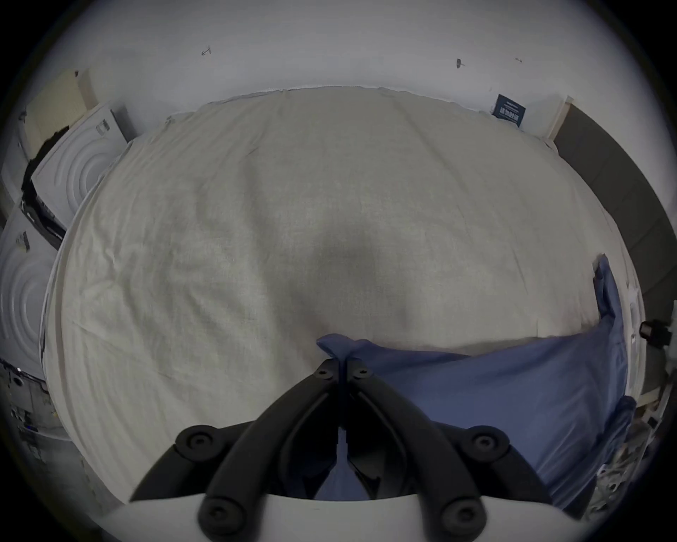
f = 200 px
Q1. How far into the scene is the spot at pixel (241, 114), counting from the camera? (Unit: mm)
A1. 343

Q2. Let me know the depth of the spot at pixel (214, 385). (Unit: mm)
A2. 113

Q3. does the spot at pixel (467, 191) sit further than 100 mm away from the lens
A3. Yes.

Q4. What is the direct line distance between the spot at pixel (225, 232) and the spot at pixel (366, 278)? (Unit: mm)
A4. 137

